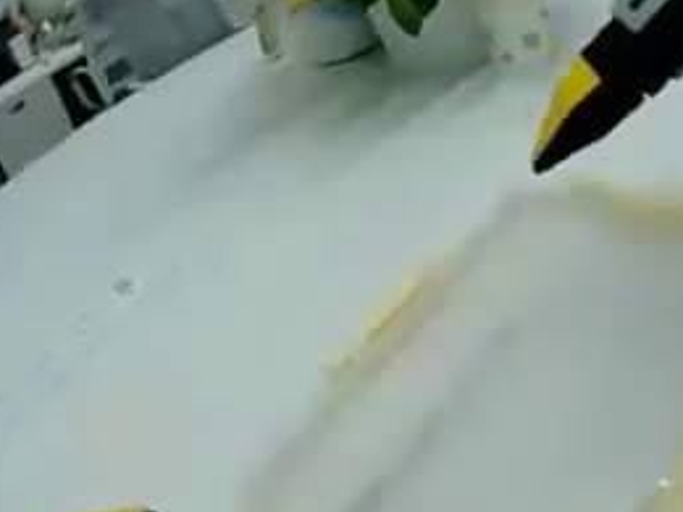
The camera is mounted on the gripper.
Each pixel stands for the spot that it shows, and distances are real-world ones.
Straight-line distance, pixel (x=179, y=279) to pixel (x=298, y=311): eleven centimetres.
By my estimate, the white pot near (x=513, y=6) is forty-four centimetres from the camera.
Of pixel (x=95, y=208) and pixel (x=298, y=311), the camera is farther from pixel (x=95, y=208).
The range from the camera to pixel (x=187, y=308) is thirty-five centimetres.
